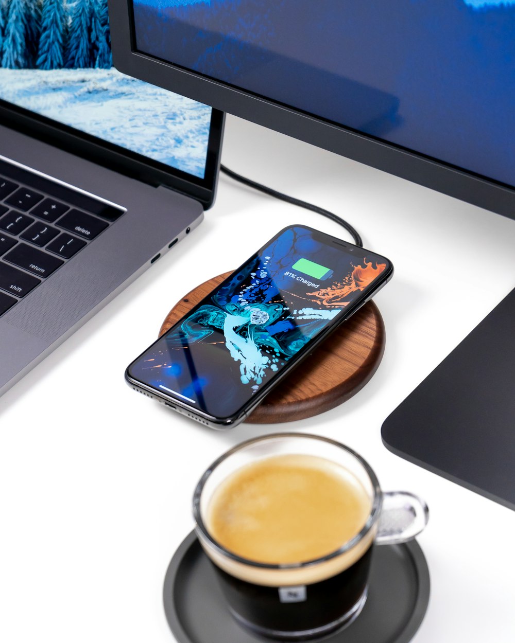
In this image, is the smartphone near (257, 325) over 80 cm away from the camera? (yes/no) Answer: No.
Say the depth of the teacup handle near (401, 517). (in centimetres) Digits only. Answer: 48.2
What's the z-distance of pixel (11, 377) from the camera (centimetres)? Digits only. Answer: 59.6
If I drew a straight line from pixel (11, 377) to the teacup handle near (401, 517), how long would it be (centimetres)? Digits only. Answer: 23.0
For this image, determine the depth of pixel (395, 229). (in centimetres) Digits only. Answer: 69.2
